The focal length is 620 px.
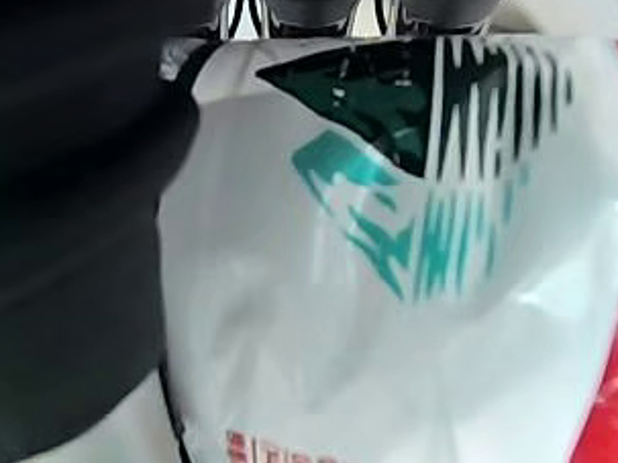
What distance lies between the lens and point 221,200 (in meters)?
0.076

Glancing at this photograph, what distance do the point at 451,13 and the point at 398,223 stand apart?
0.140ft

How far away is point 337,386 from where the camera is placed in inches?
2.82

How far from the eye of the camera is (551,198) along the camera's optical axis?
0.069 meters

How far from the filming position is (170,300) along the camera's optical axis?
2.97 inches

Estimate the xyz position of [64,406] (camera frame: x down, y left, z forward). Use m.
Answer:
(0.018, 0.026, 0.064)

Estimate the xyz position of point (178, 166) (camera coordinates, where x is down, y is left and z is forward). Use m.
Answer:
(-0.007, 0.014, 0.067)

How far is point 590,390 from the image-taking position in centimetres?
6.9

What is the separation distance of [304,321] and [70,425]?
2.8 cm

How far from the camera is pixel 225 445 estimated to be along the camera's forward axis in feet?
0.249

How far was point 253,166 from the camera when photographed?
0.076m

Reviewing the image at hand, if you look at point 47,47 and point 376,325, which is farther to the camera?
point 376,325

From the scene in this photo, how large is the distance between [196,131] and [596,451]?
5.7cm

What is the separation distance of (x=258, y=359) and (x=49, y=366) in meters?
0.024

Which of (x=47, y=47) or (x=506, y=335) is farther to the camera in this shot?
(x=506, y=335)

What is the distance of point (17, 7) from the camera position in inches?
1.69

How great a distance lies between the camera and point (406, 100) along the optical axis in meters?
0.074

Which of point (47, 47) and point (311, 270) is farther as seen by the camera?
point (311, 270)

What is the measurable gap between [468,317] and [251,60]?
0.044 meters

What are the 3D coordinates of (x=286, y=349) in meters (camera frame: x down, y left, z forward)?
(0.014, 0.003, 0.073)

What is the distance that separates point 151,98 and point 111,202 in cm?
1.1
